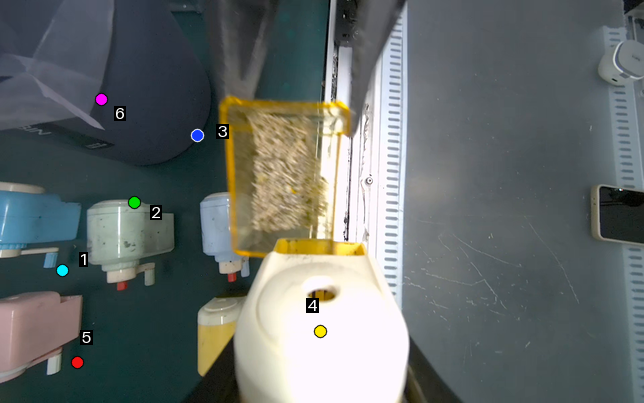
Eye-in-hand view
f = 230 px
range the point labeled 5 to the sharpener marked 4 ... 17.3 in
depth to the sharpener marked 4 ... 2.3 in
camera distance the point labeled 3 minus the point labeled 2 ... 2.9 in
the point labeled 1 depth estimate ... 12.3 in
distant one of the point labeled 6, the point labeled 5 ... the point labeled 5
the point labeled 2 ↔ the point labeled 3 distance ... 4.7 in
